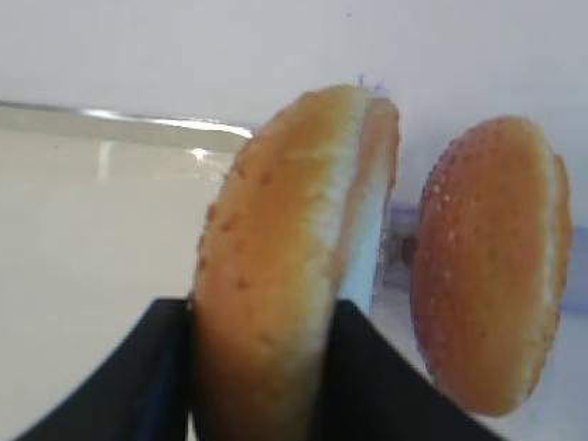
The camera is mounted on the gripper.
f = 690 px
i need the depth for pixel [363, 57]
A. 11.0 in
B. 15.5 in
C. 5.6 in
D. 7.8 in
A
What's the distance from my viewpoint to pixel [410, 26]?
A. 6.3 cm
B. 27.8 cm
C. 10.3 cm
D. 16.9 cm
B
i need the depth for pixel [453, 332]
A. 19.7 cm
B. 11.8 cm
A
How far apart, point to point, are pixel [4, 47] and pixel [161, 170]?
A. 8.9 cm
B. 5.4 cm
A
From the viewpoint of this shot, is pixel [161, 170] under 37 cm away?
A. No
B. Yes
B
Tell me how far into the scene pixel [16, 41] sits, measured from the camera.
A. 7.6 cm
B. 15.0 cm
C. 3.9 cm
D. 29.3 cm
D
